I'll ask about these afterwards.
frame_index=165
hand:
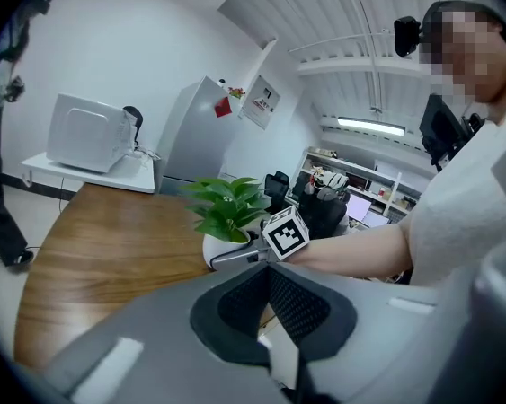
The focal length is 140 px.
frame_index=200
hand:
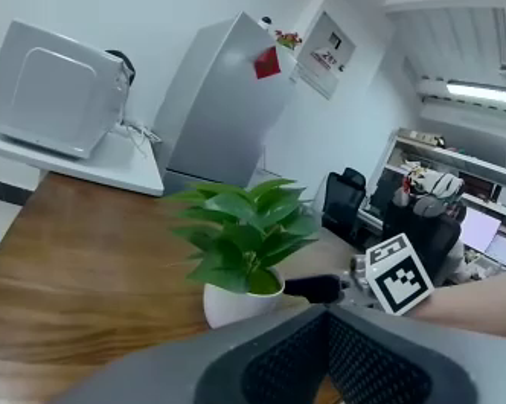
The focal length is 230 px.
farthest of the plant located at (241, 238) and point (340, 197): point (340, 197)
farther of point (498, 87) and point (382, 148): point (382, 148)
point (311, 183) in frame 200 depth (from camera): 211 cm
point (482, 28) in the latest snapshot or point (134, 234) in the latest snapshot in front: point (134, 234) in the latest snapshot
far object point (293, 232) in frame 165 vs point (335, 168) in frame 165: point (335, 168) in frame 165
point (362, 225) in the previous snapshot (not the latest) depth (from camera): 151 cm
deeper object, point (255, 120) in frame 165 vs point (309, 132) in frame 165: point (309, 132) in frame 165
